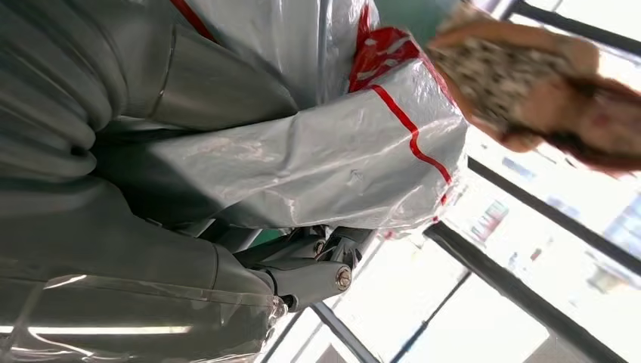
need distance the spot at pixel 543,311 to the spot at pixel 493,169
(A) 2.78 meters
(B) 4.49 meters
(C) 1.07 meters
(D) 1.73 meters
C

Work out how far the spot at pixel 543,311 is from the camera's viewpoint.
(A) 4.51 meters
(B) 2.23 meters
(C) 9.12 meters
B

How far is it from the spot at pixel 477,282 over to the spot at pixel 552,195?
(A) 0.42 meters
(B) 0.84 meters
B

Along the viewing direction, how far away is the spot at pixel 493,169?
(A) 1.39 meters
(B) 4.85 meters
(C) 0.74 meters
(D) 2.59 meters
D

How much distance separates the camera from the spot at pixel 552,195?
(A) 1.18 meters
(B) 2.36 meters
B

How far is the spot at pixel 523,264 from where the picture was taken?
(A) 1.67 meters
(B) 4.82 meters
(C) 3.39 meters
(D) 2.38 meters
D

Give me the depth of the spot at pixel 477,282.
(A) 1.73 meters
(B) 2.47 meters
B

